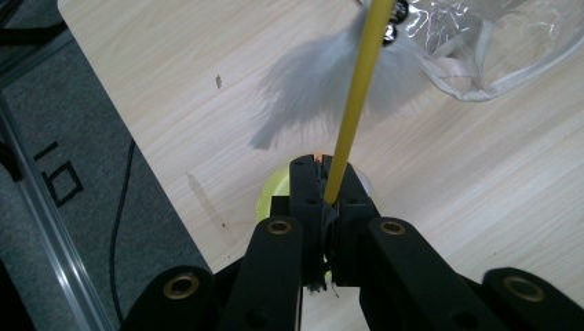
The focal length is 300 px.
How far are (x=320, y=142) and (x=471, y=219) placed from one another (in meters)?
0.160

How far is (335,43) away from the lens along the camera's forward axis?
0.315m

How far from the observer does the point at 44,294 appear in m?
0.975

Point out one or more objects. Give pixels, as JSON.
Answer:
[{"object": "yellow wand", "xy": [358, 97]}]

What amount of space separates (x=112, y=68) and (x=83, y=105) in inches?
34.78

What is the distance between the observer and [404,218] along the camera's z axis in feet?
0.936

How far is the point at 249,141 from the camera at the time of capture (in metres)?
0.311

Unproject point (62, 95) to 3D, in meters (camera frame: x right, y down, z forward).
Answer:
(-0.817, -0.249, 1.055)

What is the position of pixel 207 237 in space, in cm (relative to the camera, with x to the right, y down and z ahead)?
(-8.6, 7.3, 30.3)

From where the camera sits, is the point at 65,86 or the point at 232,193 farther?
the point at 65,86

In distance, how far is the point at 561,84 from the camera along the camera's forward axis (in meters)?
0.286

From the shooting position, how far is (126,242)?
0.969m

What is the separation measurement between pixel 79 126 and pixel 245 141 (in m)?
1.007

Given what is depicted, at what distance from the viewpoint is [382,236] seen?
0.071 metres

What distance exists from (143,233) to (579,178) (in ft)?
3.404

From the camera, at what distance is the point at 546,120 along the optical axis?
0.283 meters

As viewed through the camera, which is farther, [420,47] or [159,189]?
[159,189]

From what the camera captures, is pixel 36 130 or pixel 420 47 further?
pixel 36 130
